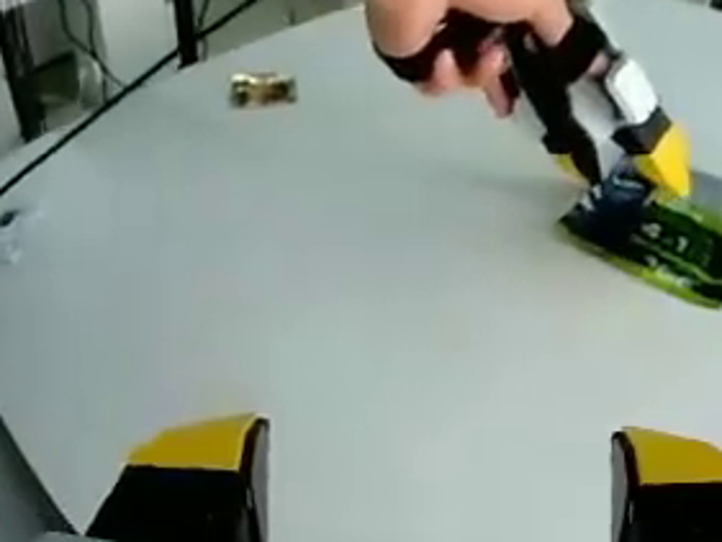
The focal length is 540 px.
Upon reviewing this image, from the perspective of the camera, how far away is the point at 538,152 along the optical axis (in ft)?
1.294

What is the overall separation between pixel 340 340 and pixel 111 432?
4.81 inches

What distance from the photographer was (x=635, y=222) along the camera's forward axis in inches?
12.60

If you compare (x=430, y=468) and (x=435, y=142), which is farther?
(x=435, y=142)

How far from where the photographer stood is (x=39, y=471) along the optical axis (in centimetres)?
20.9

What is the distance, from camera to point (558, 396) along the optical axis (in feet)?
0.781

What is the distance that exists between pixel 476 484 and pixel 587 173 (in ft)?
0.592

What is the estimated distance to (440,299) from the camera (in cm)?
28.8

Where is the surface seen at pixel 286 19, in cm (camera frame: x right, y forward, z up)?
(-45.6, 282.8, 140.2)

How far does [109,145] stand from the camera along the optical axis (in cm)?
42.0

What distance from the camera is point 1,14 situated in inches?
44.47

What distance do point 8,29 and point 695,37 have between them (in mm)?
1628

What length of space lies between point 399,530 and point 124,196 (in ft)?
0.949

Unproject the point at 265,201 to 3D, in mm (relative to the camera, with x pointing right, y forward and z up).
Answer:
(-64, 357, 45)

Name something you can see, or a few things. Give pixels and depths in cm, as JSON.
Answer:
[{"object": "sachet", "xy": [666, 237], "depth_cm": 30.8}]

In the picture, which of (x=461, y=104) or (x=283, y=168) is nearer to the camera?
(x=283, y=168)

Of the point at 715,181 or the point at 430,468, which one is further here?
the point at 715,181

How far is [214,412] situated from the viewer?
23.9cm
